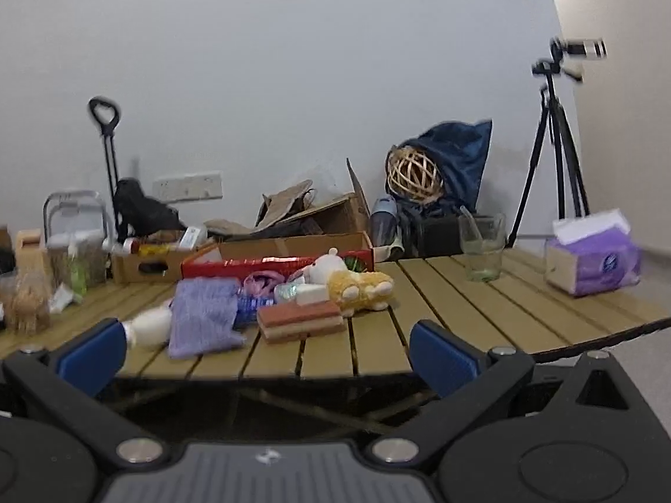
(1) From this photo, how wide is the purple cloth at (205, 303), in mm? A rough figure will do.
Solution: around 83 mm
(2) Seen from the camera, which is farther off, the tripod at (553, 120) or the purple cloth at (205, 303)?
Solution: the tripod
